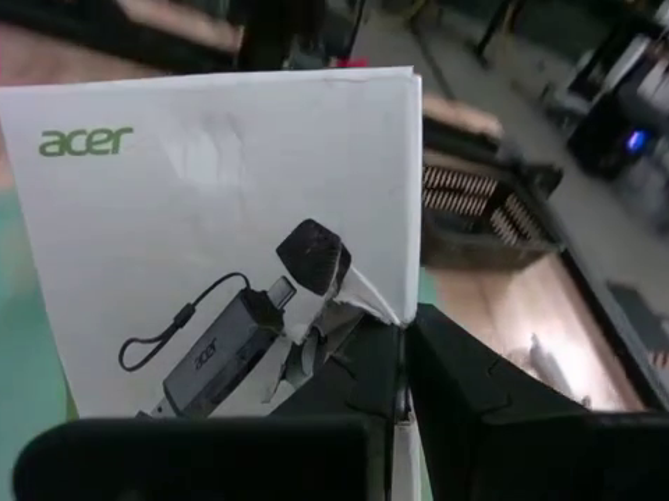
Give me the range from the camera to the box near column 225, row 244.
0.105 metres.
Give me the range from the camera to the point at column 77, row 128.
0.095 metres.
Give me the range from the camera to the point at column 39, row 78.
0.416 metres.
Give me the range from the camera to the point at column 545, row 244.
0.416 metres.
